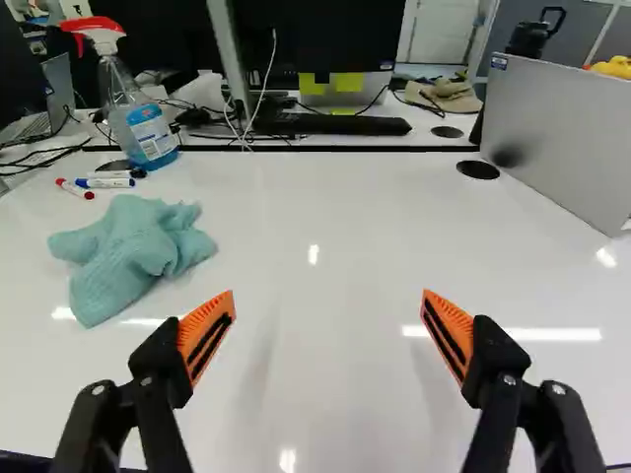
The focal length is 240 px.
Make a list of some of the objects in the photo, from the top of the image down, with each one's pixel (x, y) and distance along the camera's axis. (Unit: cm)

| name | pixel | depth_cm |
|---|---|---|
| black computer monitor | [163, 34] | 50.9 |
| black computer monitor | [325, 36] | 48.8 |
| yellow sticky note | [343, 82] | 66.0 |
| yellow sticky note | [308, 85] | 67.3 |
| beige cap | [451, 97] | 83.0 |
| black keyboard | [284, 124] | 64.3 |
| spray bottle | [139, 126] | 46.7 |
| laptop | [561, 131] | 37.9 |
| whiteboard marker | [133, 172] | 48.9 |
| whiteboard marker | [81, 182] | 45.6 |
| whiteboard marker | [61, 182] | 45.6 |
| teal cloth | [138, 241] | 26.7 |

